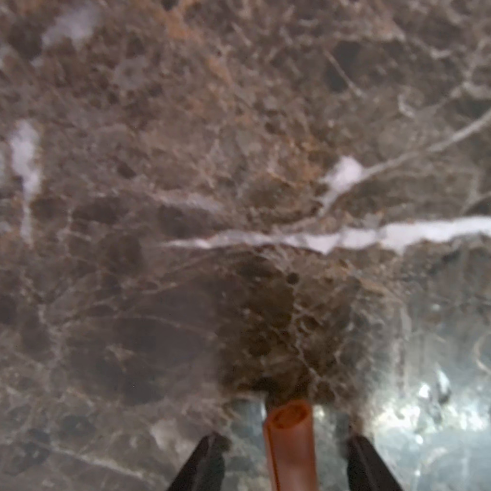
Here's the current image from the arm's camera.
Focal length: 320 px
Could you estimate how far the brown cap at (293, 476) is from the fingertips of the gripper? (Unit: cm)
0.6 centimeters

